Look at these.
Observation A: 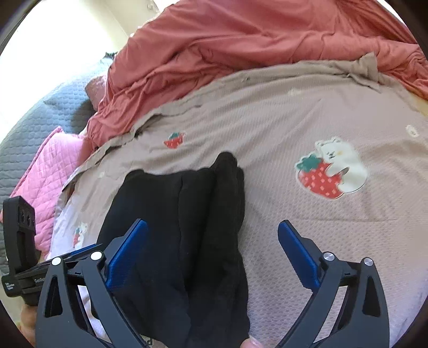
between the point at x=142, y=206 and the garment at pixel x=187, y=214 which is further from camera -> Farther: the point at x=142, y=206
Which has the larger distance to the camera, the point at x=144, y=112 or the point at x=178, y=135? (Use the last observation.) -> The point at x=144, y=112 is deeper.
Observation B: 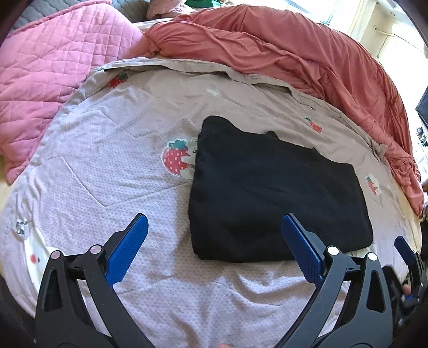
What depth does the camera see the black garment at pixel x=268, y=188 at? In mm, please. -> 233 mm, roughly.
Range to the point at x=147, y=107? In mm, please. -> About 305 mm.
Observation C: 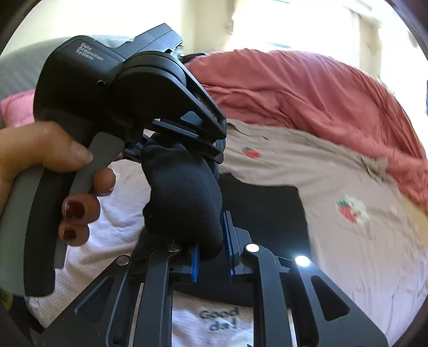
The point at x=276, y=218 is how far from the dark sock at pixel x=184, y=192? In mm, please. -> Around 217 mm.
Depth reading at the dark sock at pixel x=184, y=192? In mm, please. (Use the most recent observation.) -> About 85 mm.
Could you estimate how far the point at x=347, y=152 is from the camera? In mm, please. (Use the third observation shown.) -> I'd say 433 mm.
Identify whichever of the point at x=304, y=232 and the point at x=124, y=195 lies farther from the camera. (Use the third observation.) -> Farther: the point at x=124, y=195
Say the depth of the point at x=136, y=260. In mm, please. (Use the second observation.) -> Somewhere near 154 mm.
